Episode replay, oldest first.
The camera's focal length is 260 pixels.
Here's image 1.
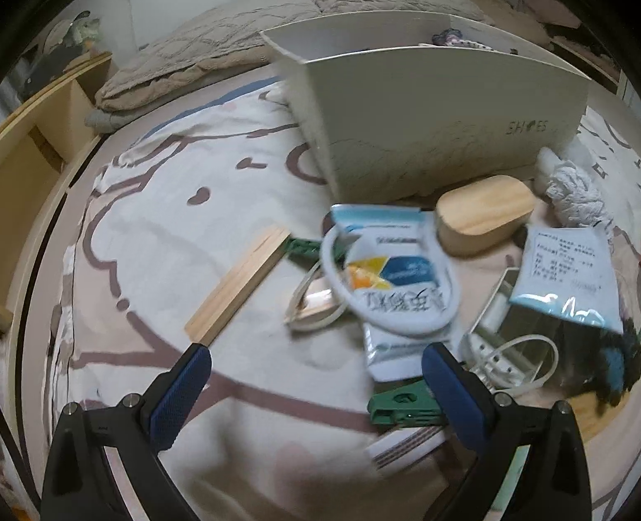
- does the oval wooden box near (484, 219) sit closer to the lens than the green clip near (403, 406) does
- No.
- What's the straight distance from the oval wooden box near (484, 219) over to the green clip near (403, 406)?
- 0.114 meters.
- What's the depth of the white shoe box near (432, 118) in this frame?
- 0.124 meters.
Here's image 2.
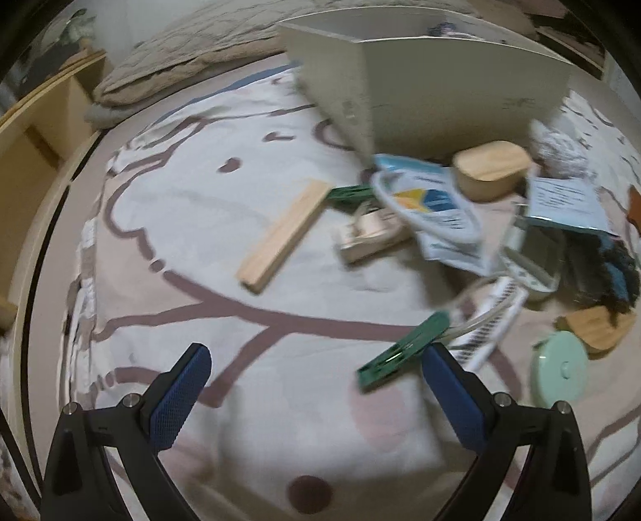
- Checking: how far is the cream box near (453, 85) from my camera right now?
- 0.138 meters.
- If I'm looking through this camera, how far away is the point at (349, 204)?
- 0.184 meters.
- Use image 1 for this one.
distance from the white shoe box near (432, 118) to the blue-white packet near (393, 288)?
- 0.103 meters.
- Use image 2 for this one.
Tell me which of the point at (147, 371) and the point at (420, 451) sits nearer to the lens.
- The point at (420, 451).
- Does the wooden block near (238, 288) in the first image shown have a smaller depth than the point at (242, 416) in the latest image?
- No.
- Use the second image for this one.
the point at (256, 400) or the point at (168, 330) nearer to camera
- The point at (256, 400).
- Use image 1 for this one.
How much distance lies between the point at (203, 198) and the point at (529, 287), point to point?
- 0.258 meters.
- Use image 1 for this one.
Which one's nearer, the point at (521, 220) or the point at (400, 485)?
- The point at (400, 485).
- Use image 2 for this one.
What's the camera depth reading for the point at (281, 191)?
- 0.203 meters.
